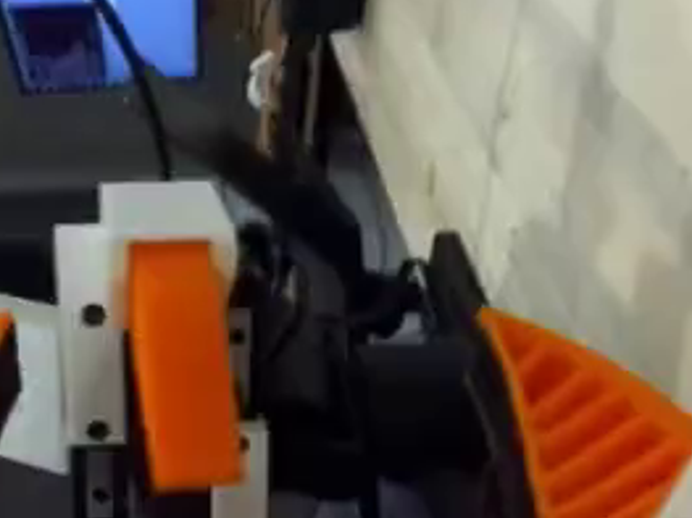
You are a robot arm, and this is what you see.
Q1. Camera distance of the point at [193, 406]?
A1. 21.0 cm.

Q2. Camera distance of the point at [582, 293]?
A2. 38.9 cm.

Q3. Camera distance of the point at [385, 398]?
A3. 44.5 cm.

Q4. Camera distance of the point at [119, 485]?
A4. 31.6 cm.

Q5. Camera distance of the point at [111, 106]?
A5. 325.0 cm.

Q6. Camera distance of the point at [435, 59]?
A6. 56.7 cm.

Q7. How far away from the viewer does the point at [119, 461] sit?
A7. 31.1 cm.

